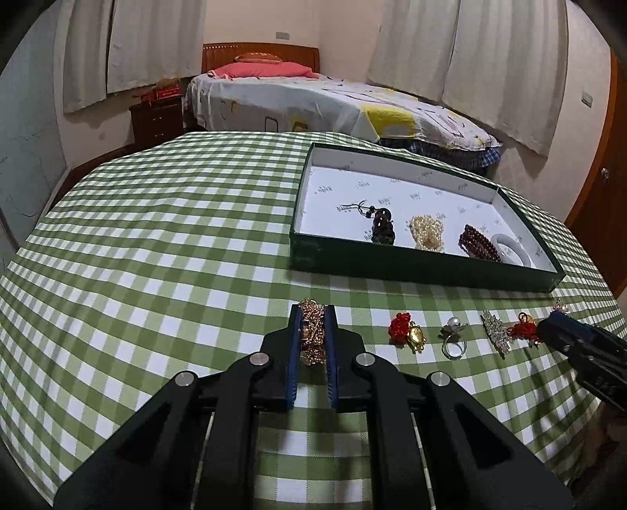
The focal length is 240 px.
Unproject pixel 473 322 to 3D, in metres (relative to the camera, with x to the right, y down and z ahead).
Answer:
(0.132, 0.057, 0.161)

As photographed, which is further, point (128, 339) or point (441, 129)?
point (441, 129)

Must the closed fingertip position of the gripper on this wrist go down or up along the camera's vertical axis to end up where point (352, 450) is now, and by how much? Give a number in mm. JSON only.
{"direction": "down", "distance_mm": 69}

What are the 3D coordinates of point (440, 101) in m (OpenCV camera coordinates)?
(0.986, -1.182, 1.406)

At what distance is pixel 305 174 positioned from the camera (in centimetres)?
25.1

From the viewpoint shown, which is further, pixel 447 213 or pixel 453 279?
pixel 447 213

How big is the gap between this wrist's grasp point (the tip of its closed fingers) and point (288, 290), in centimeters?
4.5

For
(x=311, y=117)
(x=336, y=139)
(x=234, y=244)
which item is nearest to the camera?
(x=234, y=244)

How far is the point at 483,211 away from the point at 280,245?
1.055ft

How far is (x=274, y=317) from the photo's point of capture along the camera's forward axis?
15.3 centimetres

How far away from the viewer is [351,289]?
0.582 feet

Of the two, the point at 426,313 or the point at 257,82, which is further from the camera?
the point at 257,82

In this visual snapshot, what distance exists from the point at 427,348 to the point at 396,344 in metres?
0.024

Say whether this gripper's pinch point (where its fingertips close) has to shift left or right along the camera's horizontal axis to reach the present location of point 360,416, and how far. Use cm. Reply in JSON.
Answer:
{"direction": "right", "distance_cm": 2.6}

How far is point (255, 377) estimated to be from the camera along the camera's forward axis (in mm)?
69

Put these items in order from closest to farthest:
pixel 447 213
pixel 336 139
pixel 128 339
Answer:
pixel 128 339 → pixel 447 213 → pixel 336 139

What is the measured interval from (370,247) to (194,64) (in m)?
2.399

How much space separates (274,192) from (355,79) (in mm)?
2469

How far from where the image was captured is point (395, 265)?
0.174 m

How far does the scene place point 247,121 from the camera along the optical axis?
3.019 feet

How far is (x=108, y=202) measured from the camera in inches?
9.10

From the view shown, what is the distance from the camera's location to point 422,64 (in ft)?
4.277

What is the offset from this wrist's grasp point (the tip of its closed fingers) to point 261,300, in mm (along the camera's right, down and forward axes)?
(-35, -2, 31)

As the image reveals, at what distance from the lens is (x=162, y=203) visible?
0.235m

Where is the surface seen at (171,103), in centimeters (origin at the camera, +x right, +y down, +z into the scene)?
(-114.7, -120.8, 141.9)

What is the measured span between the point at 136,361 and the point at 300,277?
134 millimetres

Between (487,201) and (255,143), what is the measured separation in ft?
1.377
